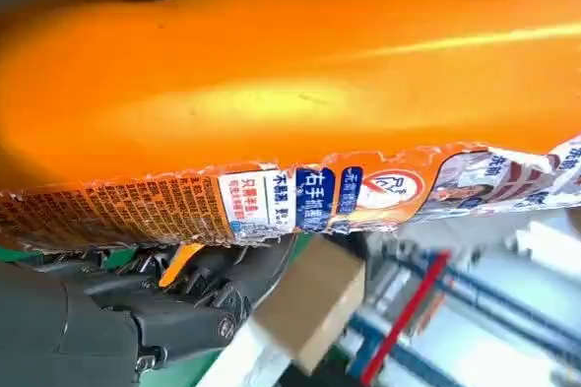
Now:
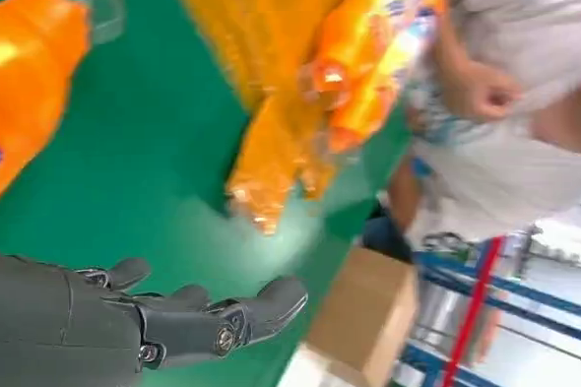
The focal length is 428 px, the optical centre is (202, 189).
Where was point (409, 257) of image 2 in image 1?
[364, 255]
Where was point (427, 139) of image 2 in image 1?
hidden
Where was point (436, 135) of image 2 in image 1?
hidden
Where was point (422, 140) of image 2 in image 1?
hidden
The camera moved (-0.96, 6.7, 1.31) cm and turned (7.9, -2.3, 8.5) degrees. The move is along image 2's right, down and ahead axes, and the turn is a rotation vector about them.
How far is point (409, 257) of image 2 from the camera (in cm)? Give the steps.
Match in image 1: (364, 255)
Lens distortion: small
With the camera's turn undone = (364, 255) rotated by (-7.9, 2.3, -8.5) degrees = (402, 291)
Disparity in y = 291 - 257 = 34 px
Pixels from centre = 291 - 189 = 102 px
Depth = (focal length * move down - pixels from centre * move ahead) / disparity = (428 * 6.7 - 102 * 1.31) / 34 = (2867.6 - 133.62) / 34 = 2733.98 / 34 = 80.4 cm
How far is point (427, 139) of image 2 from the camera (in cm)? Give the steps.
Match in image 1: hidden, so can't triangulate
Depth ≈ 81.7 cm
